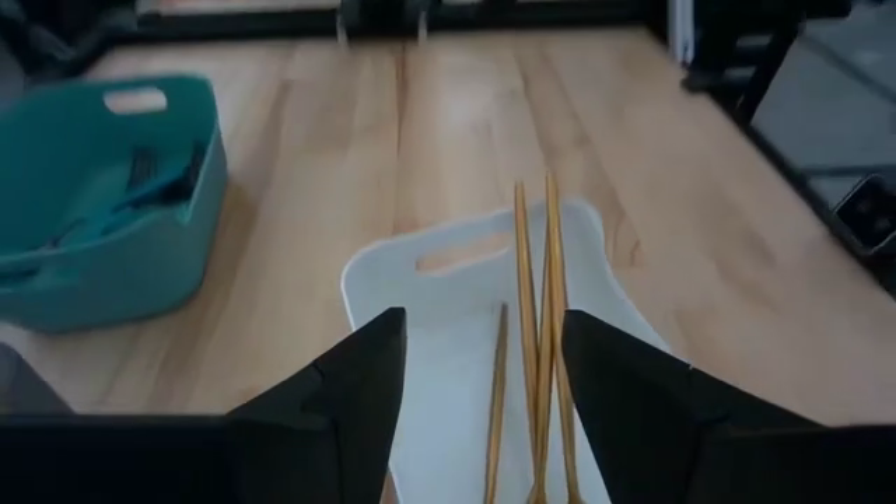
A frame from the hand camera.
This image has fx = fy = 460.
Need depth of the white tray near (452, 300) from the camera. Use cm.
29.7 cm
Which way is the white tray near (452, 300) from the fingertips, left or right, and how far in cm?
0.9 cm left
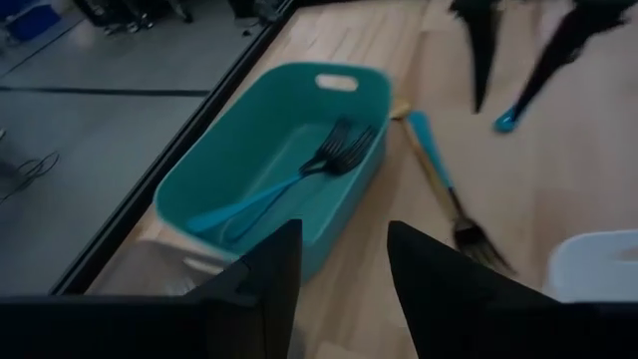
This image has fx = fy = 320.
Need depth of the teal bin near (251, 151) from the camera. Use cm.
34.4 cm
Which way is the teal bin near (251, 151) from the fingertips, left or right, and how far in cm?
8.5 cm left
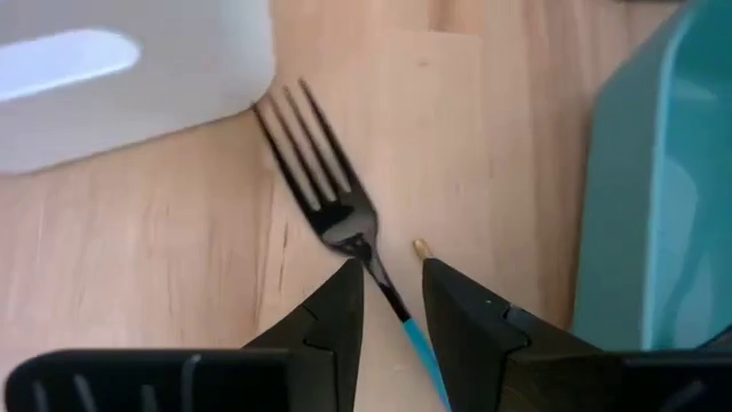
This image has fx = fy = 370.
Need depth of the fork near (344, 218) from the camera. Use cm.
14.4 cm
Which way is the fork near (344, 218) from the fingertips, left or right, and how far in cm?
1.8 cm left
